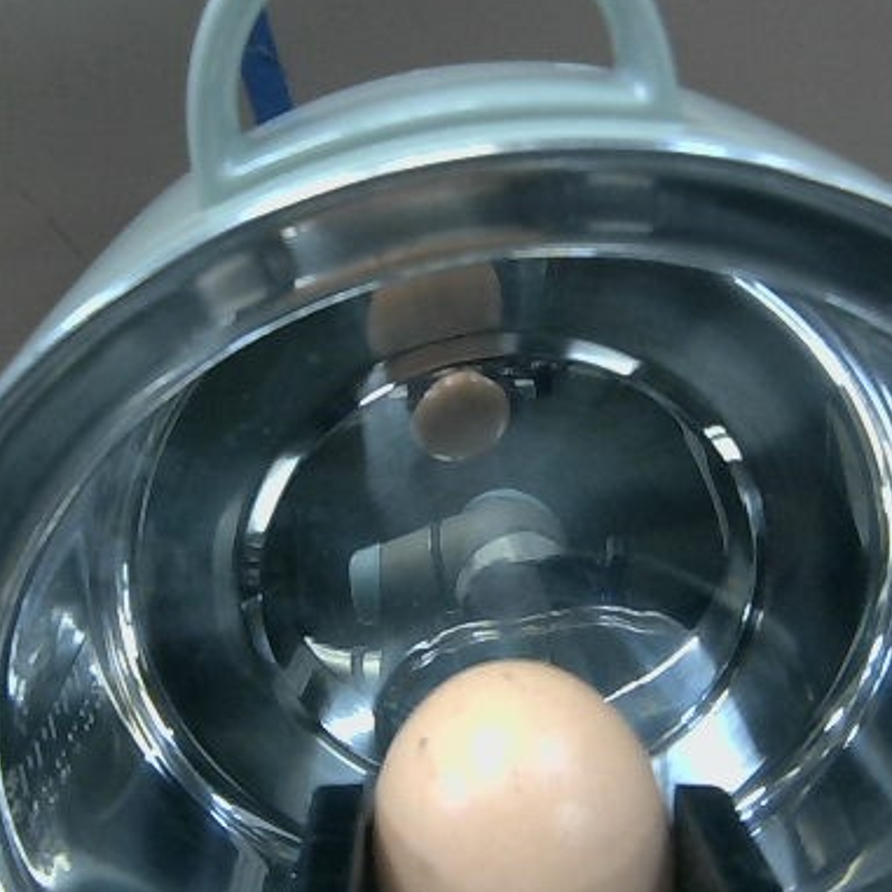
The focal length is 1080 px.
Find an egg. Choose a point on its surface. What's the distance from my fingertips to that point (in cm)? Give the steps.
Where the fingertips would meet: at (518, 849), depth ≈ 16.0 cm
Egg: at (518, 820), depth ≈ 13.6 cm
Forward = object depth − fingertip depth = 13.6 − 16.0 = -2.4 cm
Right of the fingertips ≈ -0.2 cm
Down from the fingertips ≈ -1.3 cm
Distance = √(forward² + right² + down²) = √((-2.4)² + (-0.2)² + (-1.3)²) = 2.7 cm
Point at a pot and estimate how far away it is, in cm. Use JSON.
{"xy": [556, 364], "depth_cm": 26.0}
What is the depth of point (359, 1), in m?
0.265
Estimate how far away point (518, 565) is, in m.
0.280
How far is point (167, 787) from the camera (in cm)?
27.0
